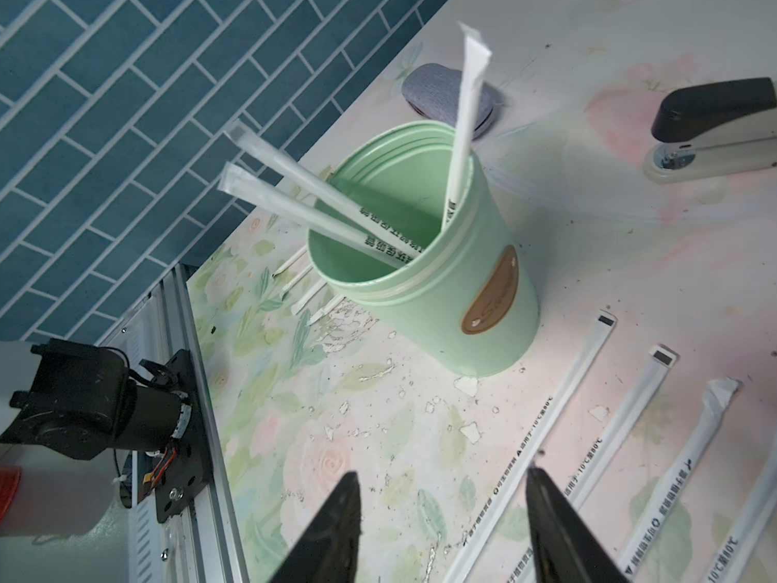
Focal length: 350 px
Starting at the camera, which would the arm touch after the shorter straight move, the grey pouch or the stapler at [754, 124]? the stapler
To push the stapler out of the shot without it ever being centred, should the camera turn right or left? left
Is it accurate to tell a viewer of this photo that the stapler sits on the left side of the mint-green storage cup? no
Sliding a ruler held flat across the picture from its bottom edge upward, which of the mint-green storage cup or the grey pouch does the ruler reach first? the mint-green storage cup
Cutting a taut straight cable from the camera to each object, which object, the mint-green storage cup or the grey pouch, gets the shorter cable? the mint-green storage cup
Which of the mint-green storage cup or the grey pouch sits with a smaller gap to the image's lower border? the mint-green storage cup
